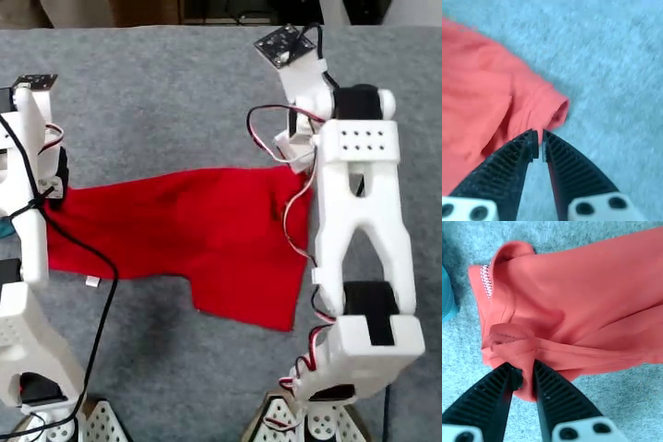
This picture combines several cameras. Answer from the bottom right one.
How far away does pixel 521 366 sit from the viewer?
0.121 meters

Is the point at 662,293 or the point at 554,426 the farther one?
the point at 662,293

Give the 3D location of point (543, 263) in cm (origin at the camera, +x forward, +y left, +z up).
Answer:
(14.5, 0.7, 4.8)

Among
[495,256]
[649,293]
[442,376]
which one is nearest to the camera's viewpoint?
[495,256]

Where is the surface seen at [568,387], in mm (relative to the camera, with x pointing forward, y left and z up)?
(101, -7, -26)

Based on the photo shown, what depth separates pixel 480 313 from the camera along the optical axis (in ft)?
0.549

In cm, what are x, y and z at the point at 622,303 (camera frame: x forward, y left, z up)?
(16.6, -5.3, 2.1)

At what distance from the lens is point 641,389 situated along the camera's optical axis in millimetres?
239

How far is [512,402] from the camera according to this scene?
0.232 metres

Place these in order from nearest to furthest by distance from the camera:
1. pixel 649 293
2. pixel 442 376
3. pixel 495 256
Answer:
pixel 495 256 → pixel 649 293 → pixel 442 376

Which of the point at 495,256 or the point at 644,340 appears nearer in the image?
the point at 495,256

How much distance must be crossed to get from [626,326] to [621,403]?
0.378 feet

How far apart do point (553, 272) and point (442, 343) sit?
12.2 cm

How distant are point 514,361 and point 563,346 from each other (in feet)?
0.165

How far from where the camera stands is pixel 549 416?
0.085m

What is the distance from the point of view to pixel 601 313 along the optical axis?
0.550 ft

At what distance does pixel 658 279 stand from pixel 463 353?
7.01 inches

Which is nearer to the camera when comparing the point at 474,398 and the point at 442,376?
the point at 474,398

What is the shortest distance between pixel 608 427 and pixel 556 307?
99mm

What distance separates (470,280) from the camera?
15.5cm

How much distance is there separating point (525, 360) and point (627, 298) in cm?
9.5

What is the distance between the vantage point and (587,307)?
6.56 inches

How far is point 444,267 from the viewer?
0.156 meters
